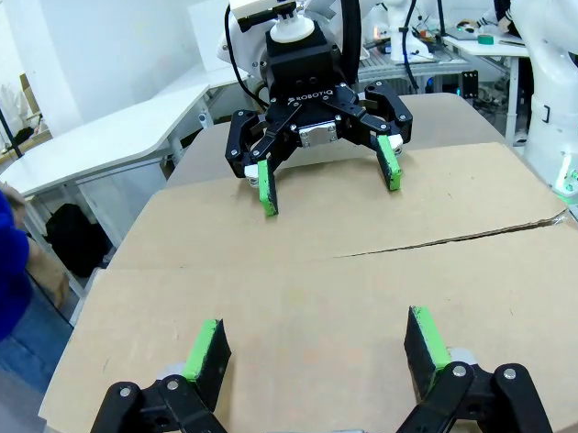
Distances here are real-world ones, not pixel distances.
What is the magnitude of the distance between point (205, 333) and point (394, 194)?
16.8cm

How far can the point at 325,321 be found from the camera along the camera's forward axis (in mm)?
157

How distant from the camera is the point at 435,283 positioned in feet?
0.523

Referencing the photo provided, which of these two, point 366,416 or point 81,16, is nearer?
point 366,416

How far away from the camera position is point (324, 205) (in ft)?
0.789

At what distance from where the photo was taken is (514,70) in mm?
1318

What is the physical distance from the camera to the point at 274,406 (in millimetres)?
125

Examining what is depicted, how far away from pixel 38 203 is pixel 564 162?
2.412 meters

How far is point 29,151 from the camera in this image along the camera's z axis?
1.222 m

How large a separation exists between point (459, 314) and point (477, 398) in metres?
0.069

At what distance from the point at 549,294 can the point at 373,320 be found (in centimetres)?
9.7

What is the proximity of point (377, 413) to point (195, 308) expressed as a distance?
11.3 centimetres

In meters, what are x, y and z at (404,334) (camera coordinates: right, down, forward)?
(0.053, 0.054, 0.141)

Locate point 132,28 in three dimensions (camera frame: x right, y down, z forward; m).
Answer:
(-1.003, -1.209, 1.740)

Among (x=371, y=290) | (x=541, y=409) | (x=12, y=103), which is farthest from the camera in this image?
(x=12, y=103)

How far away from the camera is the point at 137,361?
0.155 meters

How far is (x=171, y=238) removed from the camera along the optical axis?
24.8cm

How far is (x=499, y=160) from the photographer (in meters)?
0.239

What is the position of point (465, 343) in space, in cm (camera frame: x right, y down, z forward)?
(8.0, 5.7, 12.8)

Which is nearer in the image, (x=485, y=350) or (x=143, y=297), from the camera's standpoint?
(x=485, y=350)

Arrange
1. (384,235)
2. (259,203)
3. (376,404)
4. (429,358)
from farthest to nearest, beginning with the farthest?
(259,203), (384,235), (376,404), (429,358)

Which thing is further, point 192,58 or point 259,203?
point 192,58

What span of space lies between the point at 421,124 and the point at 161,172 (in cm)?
161.9
